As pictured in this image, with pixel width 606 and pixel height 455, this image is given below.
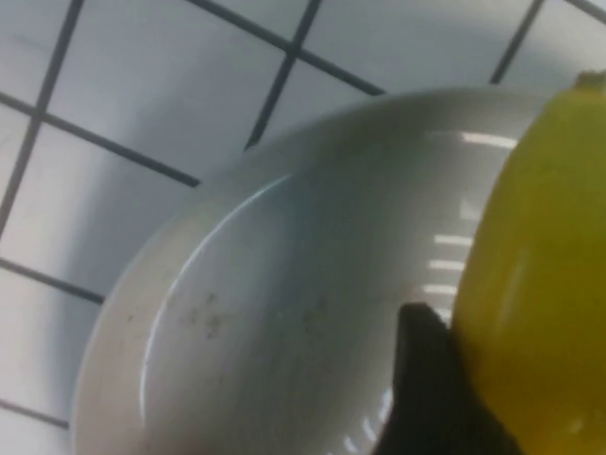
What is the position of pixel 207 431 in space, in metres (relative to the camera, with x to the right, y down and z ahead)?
(-0.028, 0.059, 0.183)

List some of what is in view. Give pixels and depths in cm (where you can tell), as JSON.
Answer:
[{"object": "banana", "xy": [551, 287]}, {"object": "grey plate", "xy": [270, 329], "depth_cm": 17.5}]

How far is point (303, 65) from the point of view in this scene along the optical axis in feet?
0.51

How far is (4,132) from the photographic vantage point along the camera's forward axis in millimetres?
154

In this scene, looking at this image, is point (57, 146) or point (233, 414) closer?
point (57, 146)

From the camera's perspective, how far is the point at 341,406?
18.6 cm

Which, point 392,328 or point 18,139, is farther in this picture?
point 392,328

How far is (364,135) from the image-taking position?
157 mm

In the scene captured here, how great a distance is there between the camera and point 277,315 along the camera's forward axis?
0.570ft

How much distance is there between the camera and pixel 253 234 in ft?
0.54

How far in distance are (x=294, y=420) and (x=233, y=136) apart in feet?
0.28

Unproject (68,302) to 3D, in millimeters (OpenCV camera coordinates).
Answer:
(-63, 20, 169)

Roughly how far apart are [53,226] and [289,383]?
7.7 cm

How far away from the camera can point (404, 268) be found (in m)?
0.17

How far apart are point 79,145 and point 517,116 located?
10.8 centimetres

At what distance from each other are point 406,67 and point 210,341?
89 mm

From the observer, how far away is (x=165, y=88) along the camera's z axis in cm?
15.5
